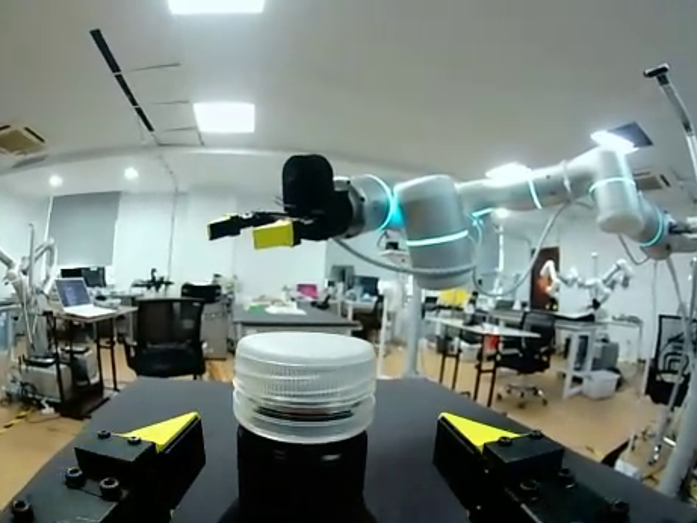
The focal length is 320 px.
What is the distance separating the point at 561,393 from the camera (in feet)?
8.811

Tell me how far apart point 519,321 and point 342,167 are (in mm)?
2539

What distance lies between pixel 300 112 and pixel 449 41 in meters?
1.257

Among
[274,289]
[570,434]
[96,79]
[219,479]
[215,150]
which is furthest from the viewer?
[274,289]

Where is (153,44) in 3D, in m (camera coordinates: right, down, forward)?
(-1.021, -1.267, 1.238)

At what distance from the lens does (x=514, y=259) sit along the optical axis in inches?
192.43

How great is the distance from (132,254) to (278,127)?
231.2 centimetres

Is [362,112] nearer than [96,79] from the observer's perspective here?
No

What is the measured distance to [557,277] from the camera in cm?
358.0

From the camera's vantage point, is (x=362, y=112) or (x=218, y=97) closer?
(x=218, y=97)

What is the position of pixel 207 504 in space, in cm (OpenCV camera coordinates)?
(-13.2, 23.4, 22.3)

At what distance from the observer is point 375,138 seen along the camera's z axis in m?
2.711

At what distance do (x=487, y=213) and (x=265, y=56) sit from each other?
161.6cm

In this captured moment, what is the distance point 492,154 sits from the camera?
2.863 metres

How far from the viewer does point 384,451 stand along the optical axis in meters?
0.363

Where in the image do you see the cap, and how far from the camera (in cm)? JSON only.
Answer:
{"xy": [303, 378], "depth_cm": 6.5}

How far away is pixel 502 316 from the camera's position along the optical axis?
133.97 inches

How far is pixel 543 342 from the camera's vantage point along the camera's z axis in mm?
2642
